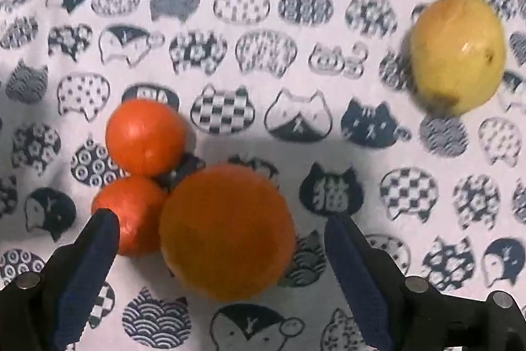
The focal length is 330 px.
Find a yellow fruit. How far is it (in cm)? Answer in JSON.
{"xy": [458, 36], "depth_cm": 14.8}
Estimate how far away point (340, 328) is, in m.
0.150
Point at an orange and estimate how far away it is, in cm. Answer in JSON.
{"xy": [228, 235], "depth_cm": 13.1}
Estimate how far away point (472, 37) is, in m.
0.144
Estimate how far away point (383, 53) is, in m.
0.213
